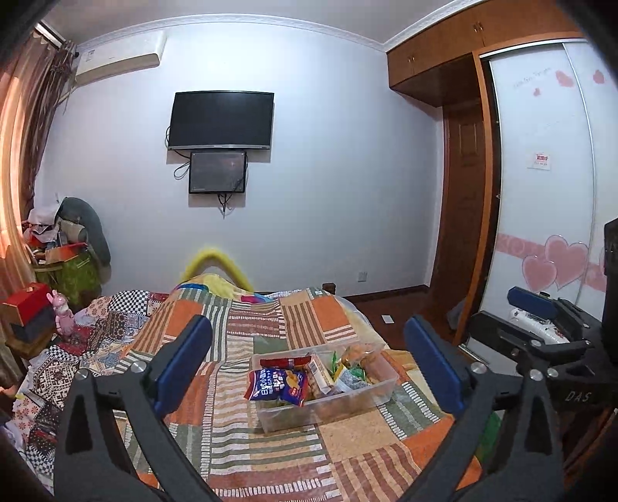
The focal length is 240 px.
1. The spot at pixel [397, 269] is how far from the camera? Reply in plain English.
The camera sees the spot at pixel [397, 269] at a depth of 2.22 meters.
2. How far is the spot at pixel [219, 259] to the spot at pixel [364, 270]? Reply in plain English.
The Euclidean distance from the spot at pixel [219, 259] to the spot at pixel [364, 270] measures 1.23 meters.
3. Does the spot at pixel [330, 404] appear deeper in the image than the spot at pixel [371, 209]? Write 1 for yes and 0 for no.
0
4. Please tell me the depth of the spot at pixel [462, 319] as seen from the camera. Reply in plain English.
The camera is separated from the spot at pixel [462, 319] by 1.23 meters.
